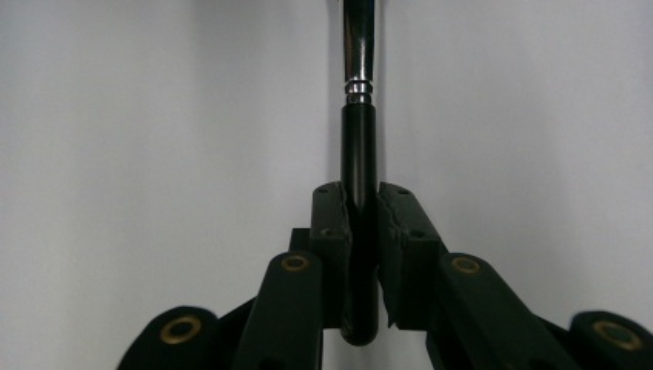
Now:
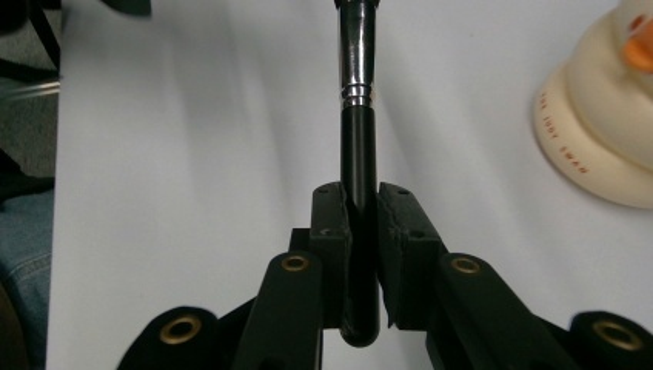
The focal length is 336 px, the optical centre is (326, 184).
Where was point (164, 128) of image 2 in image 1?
[147, 98]
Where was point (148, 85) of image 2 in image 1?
[126, 15]
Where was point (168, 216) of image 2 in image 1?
[146, 256]
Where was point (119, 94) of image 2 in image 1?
[78, 26]
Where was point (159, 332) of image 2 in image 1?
on the gripper
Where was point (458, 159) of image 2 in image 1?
[633, 218]
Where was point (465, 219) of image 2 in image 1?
hidden
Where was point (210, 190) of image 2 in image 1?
[214, 219]
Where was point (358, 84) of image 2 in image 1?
moved
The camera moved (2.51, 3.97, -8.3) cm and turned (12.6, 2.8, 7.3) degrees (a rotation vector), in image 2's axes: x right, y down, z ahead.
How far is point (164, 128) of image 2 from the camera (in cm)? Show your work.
Match in image 1: (147, 98)
Lens distortion: small
Corrected for the turn = (147, 98) rotated by (-12.6, -2.8, -7.3) degrees = (125, 197)
Shift in y = 197 - 128 = 69 px
Pixels from centre = 197 - 184 = 13 px
Depth = (focal length * move down - pixels from centre * move ahead) / shift = (336 * 3.97 - 13 * (-8.3)) / 69 = (1333.92 - (-107.9)) / 69 = 1441.82 / 69 = 20.9 cm
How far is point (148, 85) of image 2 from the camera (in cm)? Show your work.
Match in image 1: (126, 15)
Lens distortion: small
Corrected for the turn = (126, 15) rotated by (-12.6, -2.8, -7.3) degrees = (104, 122)
Shift in x = 104 - 148 = -44 px
Pixels from centre = 104 - 326 = -222 px
Depth = (focal length * move right - pixels from centre * move ahead) / shift = (336 * 2.51 - (-222) * (-8.3)) / (-44) = (843.36 - 1842.6) / (-44) = -999.24 / (-44) = 22.7 cm
